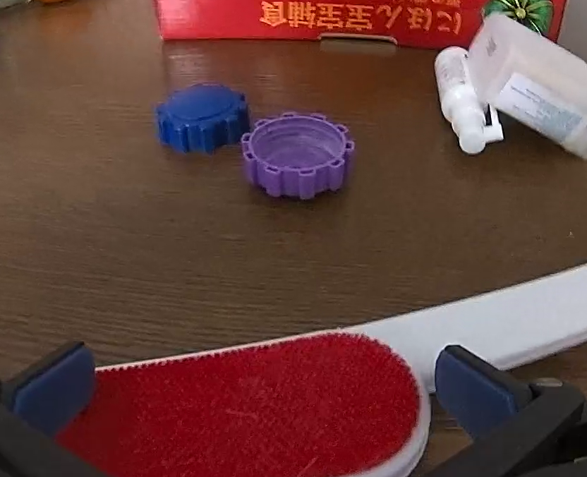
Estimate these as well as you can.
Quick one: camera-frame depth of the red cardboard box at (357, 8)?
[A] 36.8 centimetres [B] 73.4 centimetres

[A] 36.8 centimetres

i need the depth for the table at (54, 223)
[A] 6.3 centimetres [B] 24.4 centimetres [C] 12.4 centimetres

[B] 24.4 centimetres

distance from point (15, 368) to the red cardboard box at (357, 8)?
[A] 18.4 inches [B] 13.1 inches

[B] 13.1 inches

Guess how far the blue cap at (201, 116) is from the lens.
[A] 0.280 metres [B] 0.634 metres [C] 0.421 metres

[A] 0.280 metres

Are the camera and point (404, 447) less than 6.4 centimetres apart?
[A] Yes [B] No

[B] No

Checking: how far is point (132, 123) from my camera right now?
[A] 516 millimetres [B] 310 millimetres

[B] 310 millimetres

